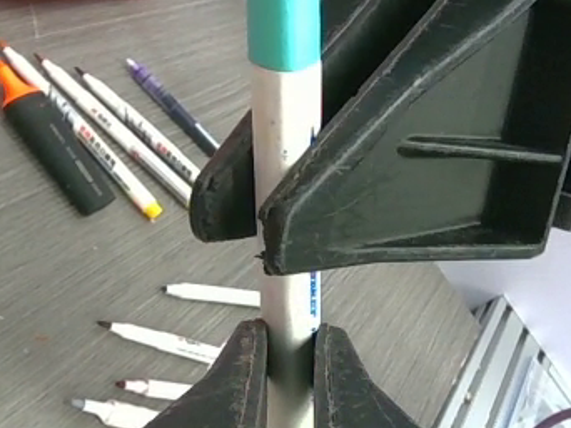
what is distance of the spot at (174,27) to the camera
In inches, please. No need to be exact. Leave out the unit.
20
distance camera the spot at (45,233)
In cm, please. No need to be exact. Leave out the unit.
35
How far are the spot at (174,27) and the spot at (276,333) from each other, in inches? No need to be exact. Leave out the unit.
17
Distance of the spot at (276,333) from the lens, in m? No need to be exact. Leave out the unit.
0.14
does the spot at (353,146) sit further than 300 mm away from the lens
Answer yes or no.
no
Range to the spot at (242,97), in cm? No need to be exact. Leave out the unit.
53
